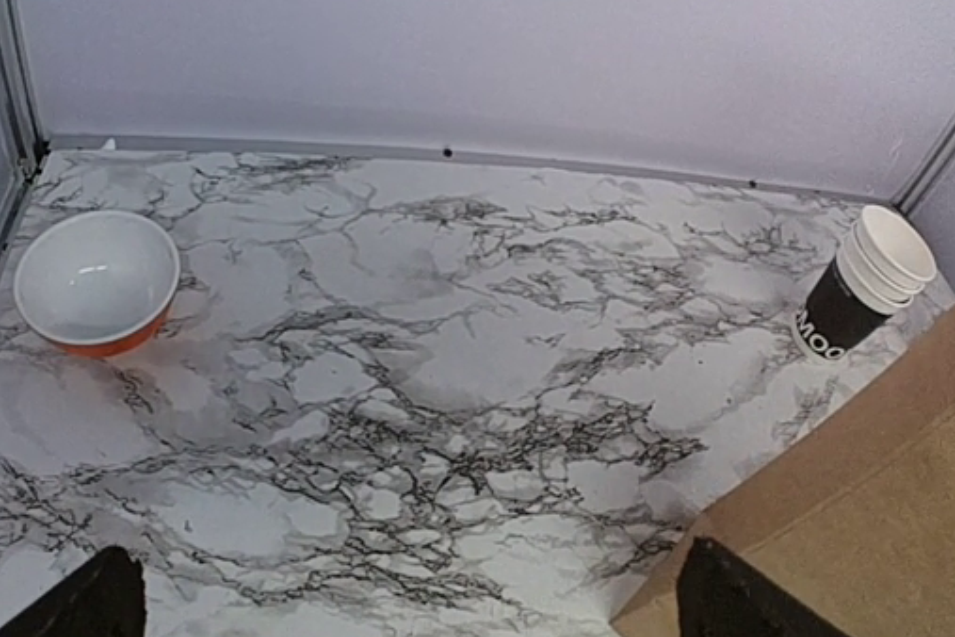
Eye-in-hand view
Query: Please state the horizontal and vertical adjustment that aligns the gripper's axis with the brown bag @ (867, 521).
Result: 17.0 centimetres right / 7.5 centimetres down
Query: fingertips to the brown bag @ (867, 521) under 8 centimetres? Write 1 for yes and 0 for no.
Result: 0
